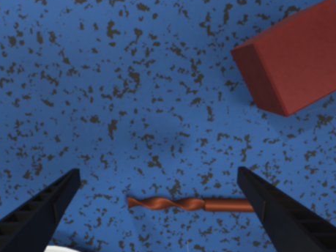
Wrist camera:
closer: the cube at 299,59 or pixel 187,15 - The cube at 299,59.
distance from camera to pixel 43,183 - 0.21 m.
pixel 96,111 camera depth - 0.20 m.
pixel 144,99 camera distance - 0.20 m.
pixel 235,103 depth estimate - 0.21 m.
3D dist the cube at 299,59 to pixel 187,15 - 0.08 m.
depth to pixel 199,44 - 0.20 m.
